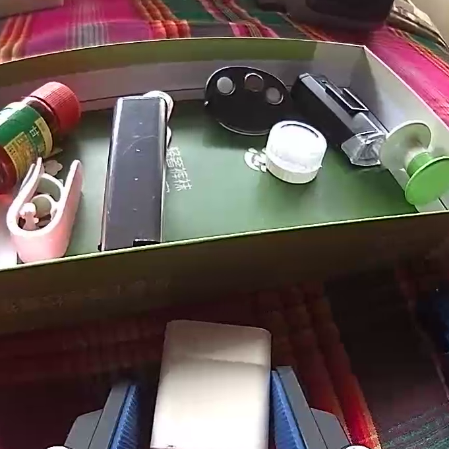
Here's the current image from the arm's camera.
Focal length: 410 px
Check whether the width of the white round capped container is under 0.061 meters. yes
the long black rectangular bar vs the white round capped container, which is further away the white round capped container
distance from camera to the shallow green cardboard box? 0.124 meters
